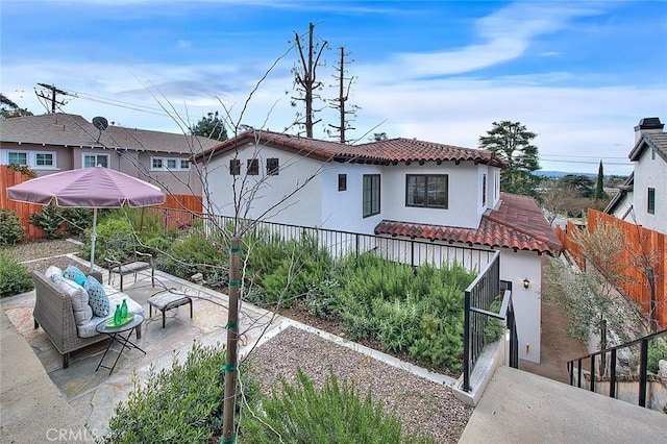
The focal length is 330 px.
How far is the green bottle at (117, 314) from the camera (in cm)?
418.2
